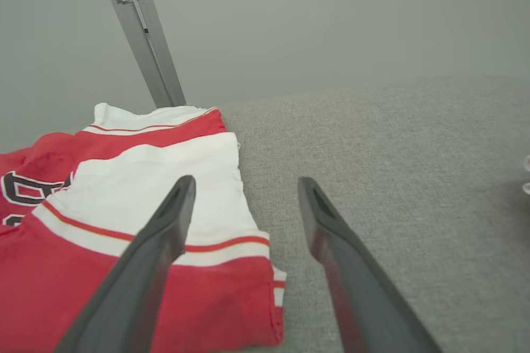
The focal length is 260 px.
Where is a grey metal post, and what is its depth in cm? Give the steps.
Pixel: (142, 37)
Endpoints: (129, 43), (163, 32)
Apparent size = √((163 − 129)² + (43 − 32)²) = 36 px
True size ≈ 7.5 cm
Depth = focal length × true size ÷ apparent size = 260 × 7.5 ÷ 36 = 54.2 cm
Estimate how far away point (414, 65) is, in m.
0.539
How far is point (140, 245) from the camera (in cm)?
7.3
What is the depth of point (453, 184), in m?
0.165
